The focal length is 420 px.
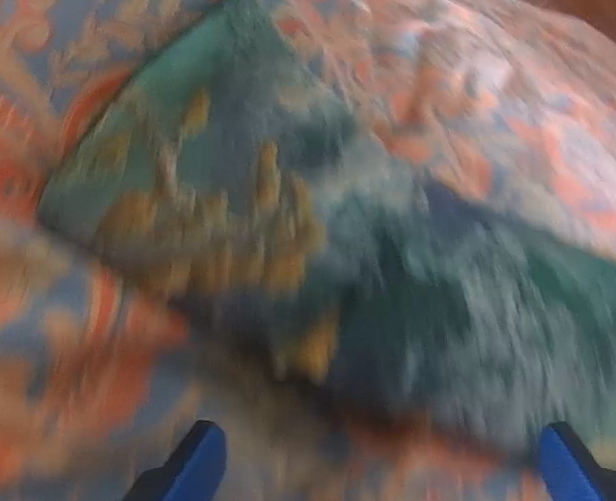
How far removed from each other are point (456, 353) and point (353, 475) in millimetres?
58

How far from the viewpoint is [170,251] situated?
0.392ft

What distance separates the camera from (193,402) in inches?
4.64

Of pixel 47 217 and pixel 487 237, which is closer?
pixel 47 217

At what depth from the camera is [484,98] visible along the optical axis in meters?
0.359

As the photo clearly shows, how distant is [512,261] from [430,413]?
89 mm

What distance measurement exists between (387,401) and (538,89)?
630 millimetres

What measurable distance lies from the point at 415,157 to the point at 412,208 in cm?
9.8

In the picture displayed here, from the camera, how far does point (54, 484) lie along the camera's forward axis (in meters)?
0.081

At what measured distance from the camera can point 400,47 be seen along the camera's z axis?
33.2cm

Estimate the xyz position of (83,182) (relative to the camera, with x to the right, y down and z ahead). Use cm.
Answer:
(-6.5, -2.1, 10.9)

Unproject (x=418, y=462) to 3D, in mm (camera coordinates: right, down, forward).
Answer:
(38, 76, 135)

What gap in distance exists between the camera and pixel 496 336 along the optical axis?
15.4 centimetres

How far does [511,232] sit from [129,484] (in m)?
0.202

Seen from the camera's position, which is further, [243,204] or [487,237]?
[487,237]

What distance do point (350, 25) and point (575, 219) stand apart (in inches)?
9.21

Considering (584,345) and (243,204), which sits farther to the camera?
(584,345)

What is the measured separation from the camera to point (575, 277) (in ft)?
0.641

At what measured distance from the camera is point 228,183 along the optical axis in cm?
13.5

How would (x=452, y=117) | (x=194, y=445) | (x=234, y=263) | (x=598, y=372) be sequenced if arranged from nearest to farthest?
(x=194, y=445) < (x=234, y=263) < (x=598, y=372) < (x=452, y=117)

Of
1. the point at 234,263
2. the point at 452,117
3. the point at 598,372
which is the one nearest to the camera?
the point at 234,263

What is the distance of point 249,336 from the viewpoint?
0.132m

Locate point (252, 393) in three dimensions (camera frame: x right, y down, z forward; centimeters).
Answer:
(-1.9, 4.5, 13.0)
